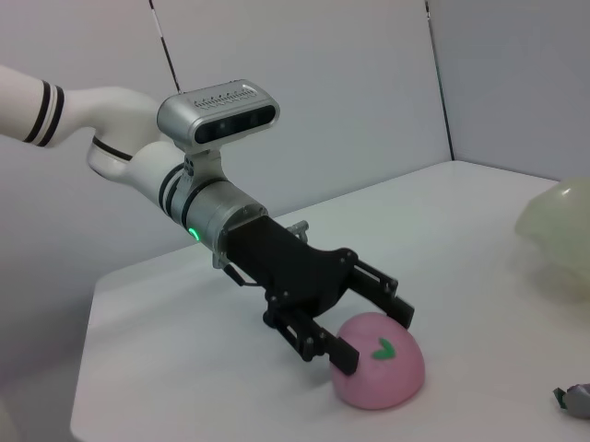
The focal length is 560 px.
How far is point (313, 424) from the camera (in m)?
0.378
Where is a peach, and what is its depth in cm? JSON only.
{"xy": [379, 364], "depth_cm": 37.9}
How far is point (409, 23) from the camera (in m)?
0.847
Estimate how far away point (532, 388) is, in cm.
36.0
